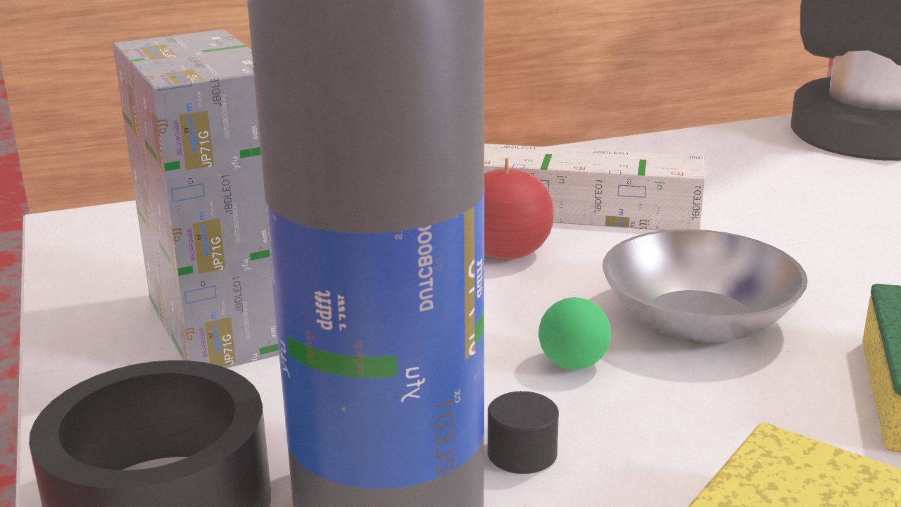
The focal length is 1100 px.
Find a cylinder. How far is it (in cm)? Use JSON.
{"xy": [522, 432], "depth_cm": 51.3}
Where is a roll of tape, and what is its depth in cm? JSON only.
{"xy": [151, 429], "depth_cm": 53.1}
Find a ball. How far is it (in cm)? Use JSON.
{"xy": [574, 333], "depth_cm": 58.7}
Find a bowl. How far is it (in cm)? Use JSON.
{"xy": [704, 283], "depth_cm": 68.8}
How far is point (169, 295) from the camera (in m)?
0.617
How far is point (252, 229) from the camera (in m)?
0.590
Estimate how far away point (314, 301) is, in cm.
42.1
